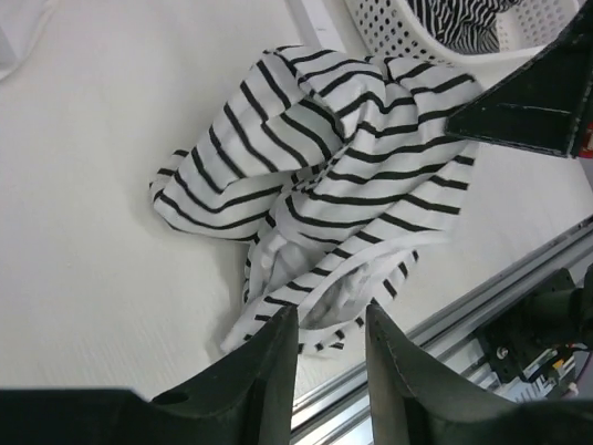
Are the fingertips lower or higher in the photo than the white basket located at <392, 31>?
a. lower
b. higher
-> a.
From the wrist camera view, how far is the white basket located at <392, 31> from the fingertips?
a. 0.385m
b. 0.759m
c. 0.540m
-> a.
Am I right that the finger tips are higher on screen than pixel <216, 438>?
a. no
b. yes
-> b.
